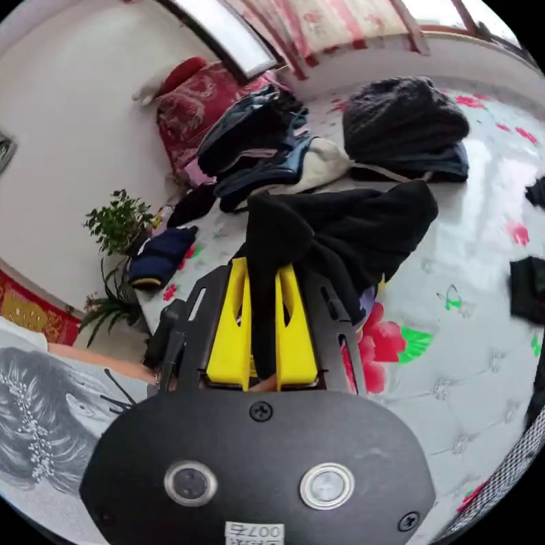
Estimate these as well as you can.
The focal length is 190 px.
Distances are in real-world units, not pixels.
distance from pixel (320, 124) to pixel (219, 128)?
Roughly 673 mm in a straight line.
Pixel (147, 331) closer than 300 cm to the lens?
yep
